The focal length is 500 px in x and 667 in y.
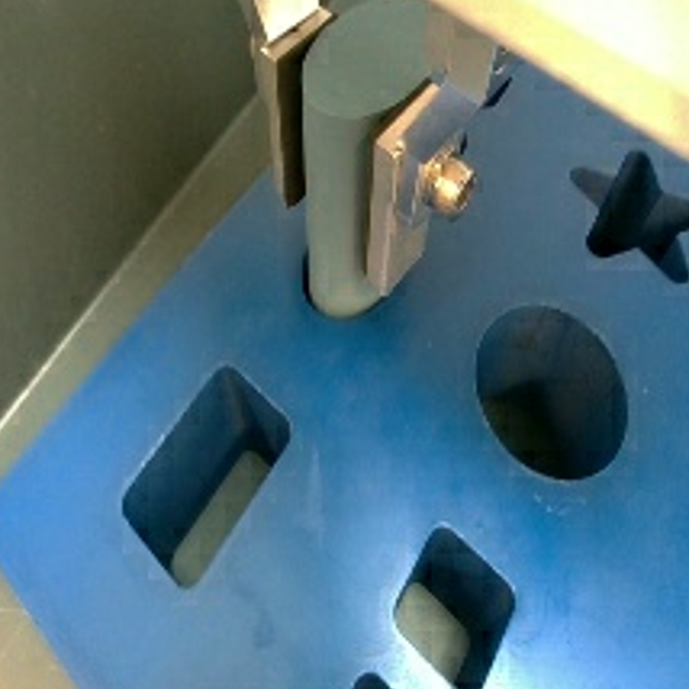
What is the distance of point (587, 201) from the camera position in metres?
0.18

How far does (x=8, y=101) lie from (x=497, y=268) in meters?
0.18

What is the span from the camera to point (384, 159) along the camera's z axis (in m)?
0.11

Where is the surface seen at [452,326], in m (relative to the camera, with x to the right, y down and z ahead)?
(0.033, -0.004, 0.156)

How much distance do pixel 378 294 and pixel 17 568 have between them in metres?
0.11

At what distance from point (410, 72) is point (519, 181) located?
0.253 feet

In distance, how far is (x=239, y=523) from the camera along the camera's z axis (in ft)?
0.43

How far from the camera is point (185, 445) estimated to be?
149 mm

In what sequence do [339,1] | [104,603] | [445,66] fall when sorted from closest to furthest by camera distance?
[445,66]
[104,603]
[339,1]

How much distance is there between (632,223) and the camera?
0.632 feet

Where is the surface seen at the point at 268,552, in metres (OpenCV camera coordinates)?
(-0.019, 0.039, 0.128)

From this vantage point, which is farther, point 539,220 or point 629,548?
point 539,220

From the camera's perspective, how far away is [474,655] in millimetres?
140

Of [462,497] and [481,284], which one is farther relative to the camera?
[481,284]

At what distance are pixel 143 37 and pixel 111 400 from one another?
0.13 metres

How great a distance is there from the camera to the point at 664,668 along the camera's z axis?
0.12 meters

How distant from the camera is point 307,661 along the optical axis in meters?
0.12

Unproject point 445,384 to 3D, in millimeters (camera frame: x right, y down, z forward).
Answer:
(29, 9, 147)

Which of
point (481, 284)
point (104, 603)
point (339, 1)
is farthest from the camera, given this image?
point (339, 1)

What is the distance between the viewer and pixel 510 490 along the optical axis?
0.14 meters

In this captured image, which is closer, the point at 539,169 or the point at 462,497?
the point at 462,497

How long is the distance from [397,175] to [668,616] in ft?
0.33

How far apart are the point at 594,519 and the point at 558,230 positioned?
0.07 m
